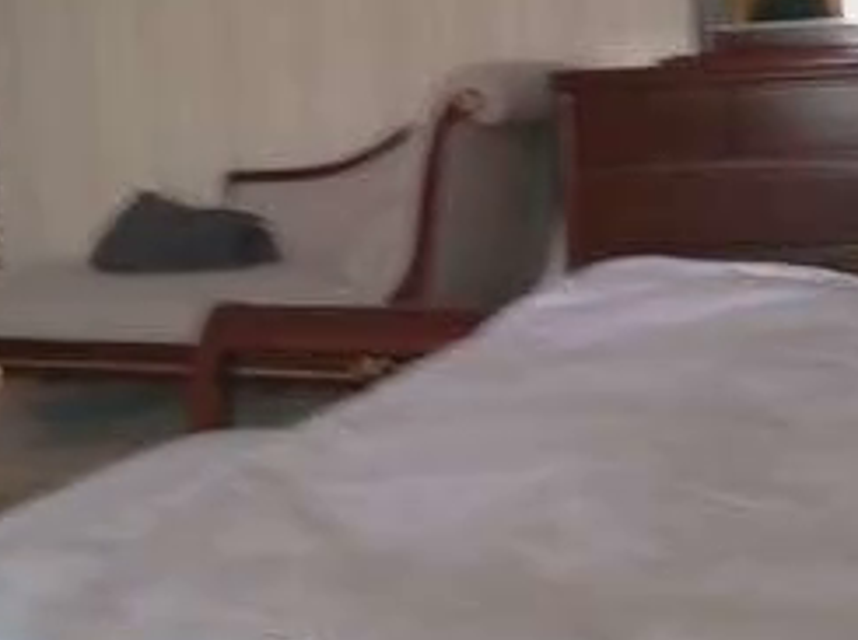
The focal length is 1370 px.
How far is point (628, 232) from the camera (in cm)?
313.5
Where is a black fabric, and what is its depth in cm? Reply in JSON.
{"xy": [159, 236], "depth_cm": 367.8}
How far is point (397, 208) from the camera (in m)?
3.088
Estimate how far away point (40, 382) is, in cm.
410.4
